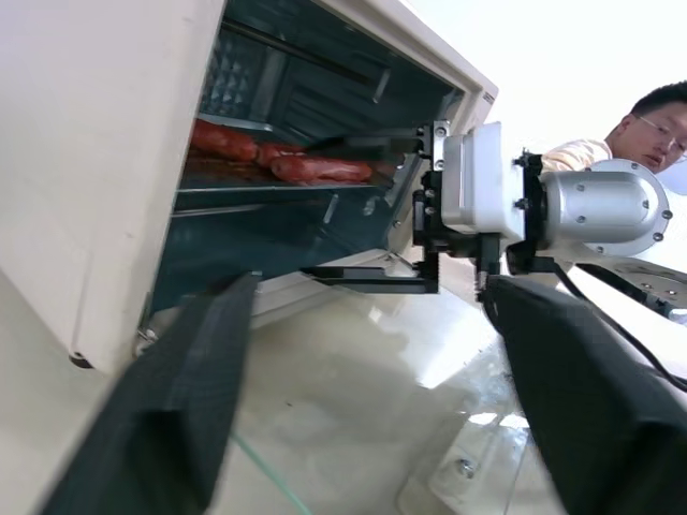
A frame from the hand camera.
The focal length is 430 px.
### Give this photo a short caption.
A robot gripper reaches toward an open oven with food inside.

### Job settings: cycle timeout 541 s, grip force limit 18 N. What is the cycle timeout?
The cycle timeout is 541 s.

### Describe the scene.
A robot arm with a black two-fingered gripper reaches toward an open, oven-like appliance on a shiny pale surface. Reddish sausage-like items lie inside it, and someone wearing glasses is in the background. The dark fingers of another gripper show blurred in the foreground.

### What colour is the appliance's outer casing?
The outer casing is white.

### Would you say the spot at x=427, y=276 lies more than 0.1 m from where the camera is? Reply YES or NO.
YES

